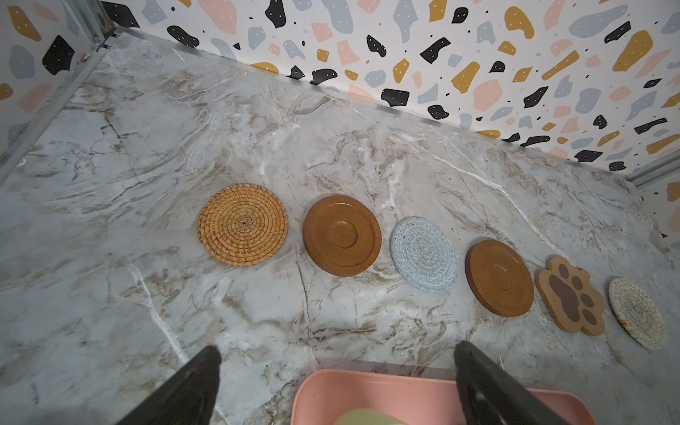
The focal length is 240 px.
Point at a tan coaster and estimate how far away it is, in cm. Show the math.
Position in the image: (341, 229)
Endpoints: (323, 198), (360, 272)
Apparent size = √((360 − 323)² + (272 − 198)²) = 83 px
True size ≈ 10.8 cm
Depth = focal length × true size / apparent size = 240 × 10.8 / 83 = 31.2 cm
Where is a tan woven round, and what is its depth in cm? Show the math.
Position in the image: (244, 217)
Endpoints: (214, 195), (273, 254)
Apparent size = √((273 − 214)² + (254 − 195)²) = 83 px
True size ≈ 10.6 cm
Depth = focal length × true size / apparent size = 240 × 10.6 / 83 = 30.7 cm
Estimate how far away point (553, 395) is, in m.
0.303
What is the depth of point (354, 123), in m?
0.431
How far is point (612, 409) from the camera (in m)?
0.326
